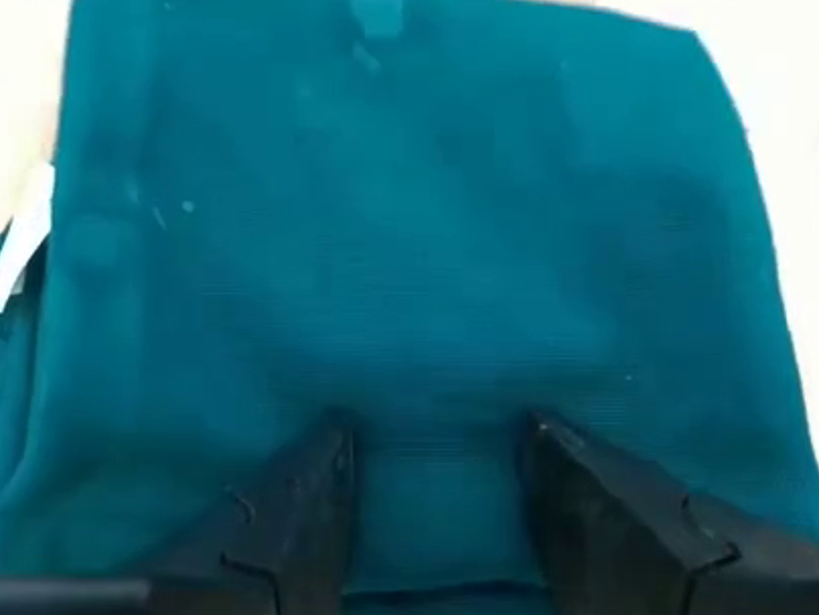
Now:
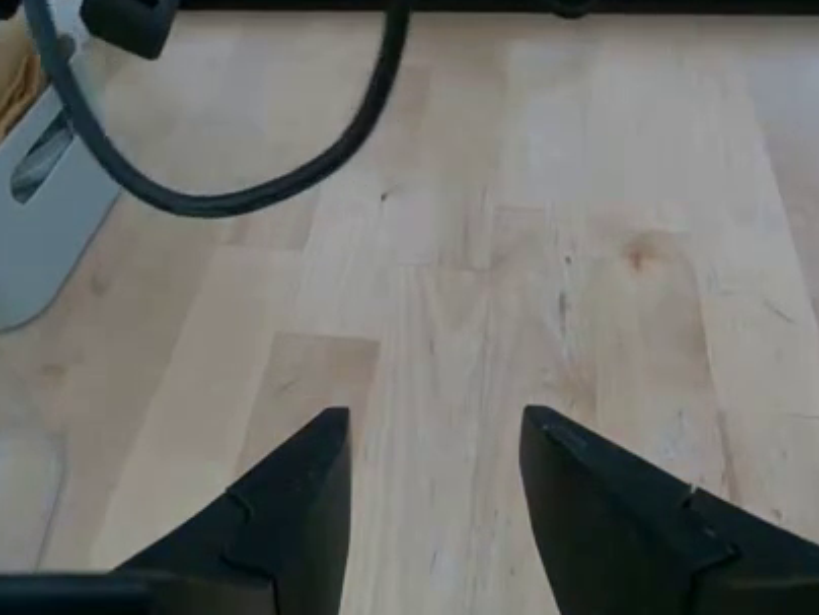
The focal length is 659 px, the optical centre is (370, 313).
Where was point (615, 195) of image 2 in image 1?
out of view
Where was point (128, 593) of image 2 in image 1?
on the gripper
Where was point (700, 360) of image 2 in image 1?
out of view
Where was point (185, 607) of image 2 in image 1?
on the gripper
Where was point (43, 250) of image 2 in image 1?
out of view
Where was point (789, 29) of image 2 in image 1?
out of view
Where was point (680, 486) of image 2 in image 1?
on the gripper
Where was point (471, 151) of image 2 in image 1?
out of view
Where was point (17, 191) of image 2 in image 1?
out of view
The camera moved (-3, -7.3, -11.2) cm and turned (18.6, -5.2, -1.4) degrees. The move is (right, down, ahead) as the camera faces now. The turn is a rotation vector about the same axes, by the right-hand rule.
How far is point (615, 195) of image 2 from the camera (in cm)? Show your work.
Same point in image 1: out of view, so can't triangulate
Estimated depth ~ 33.6 cm
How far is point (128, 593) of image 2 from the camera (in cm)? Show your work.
Same point in image 1: it moves with the camera, so can't triangulate
Estimated depth ~ 3.5 cm
